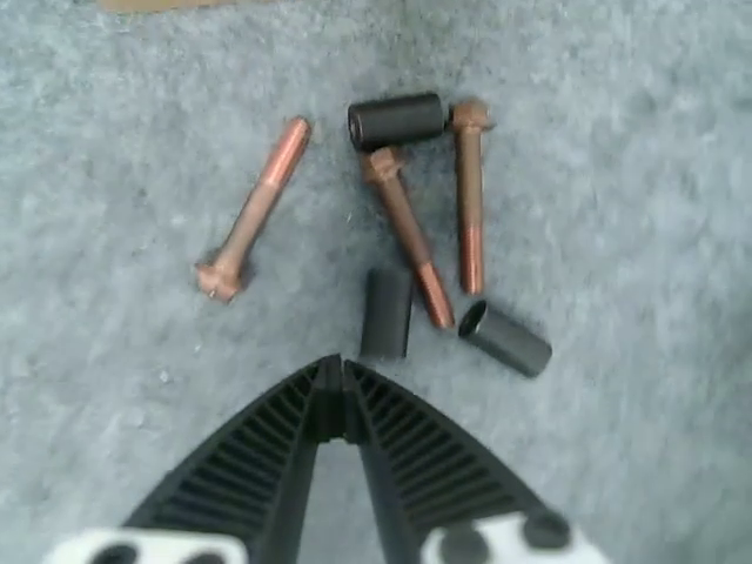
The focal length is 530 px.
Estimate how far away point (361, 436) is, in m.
0.11
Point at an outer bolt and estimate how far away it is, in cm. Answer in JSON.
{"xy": [470, 194], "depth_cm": 18.1}
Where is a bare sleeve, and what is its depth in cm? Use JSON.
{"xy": [387, 310], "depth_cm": 17.9}
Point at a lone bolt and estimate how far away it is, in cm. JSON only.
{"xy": [253, 212], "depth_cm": 17.0}
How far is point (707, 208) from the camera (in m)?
0.21
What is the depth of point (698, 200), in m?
0.20
